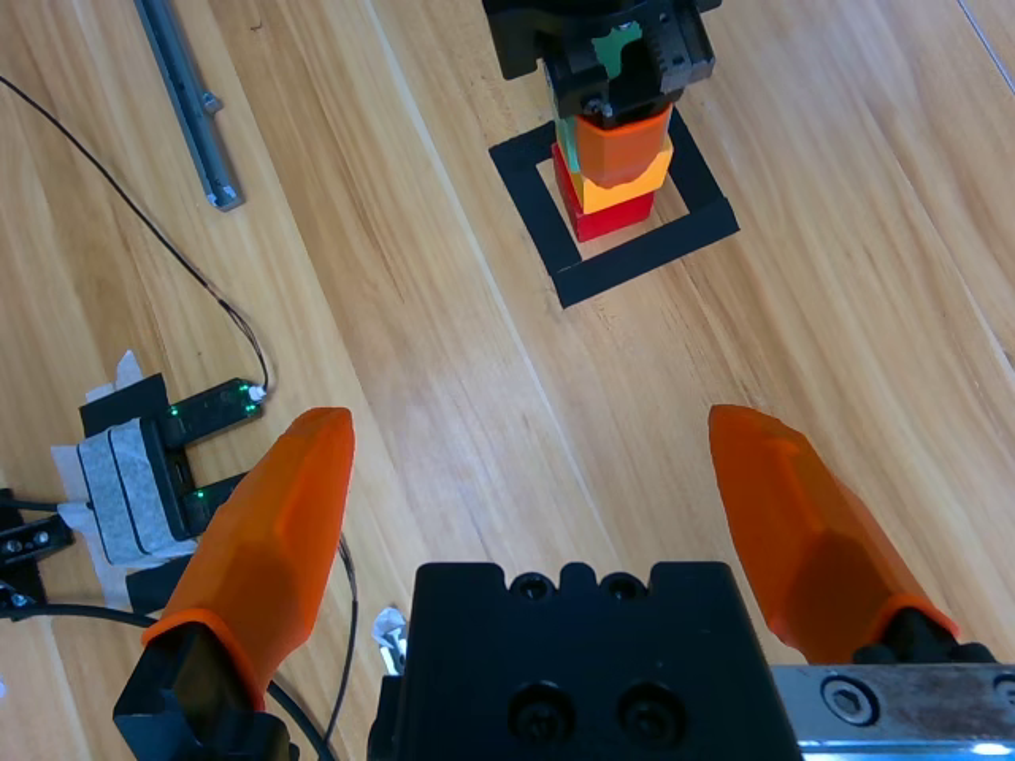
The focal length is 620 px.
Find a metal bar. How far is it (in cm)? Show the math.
Location: (195, 103)
Endpoints: (175, 107), (212, 94)
Size in the image = √((212 − 175)² + (107 − 94)²) = 39 px
Physical size ≈ 2.3 cm
Distance from the camera = focal length × physical size ÷ size in the image = 620 × 2.3 ÷ 39 = 36.6 cm
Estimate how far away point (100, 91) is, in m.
0.39
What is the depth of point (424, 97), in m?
0.36
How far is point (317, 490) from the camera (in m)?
0.12
